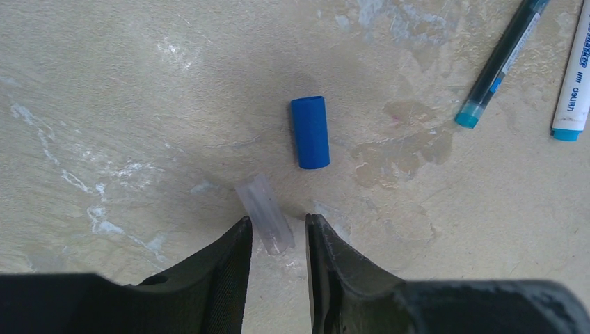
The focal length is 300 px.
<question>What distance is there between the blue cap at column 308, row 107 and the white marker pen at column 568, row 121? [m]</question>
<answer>0.150 m</answer>
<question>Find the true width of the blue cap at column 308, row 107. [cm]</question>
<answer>1.5 cm</answer>
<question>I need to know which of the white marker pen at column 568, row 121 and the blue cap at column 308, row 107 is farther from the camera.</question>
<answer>the white marker pen</answer>
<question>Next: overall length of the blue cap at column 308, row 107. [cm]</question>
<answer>3.2 cm</answer>
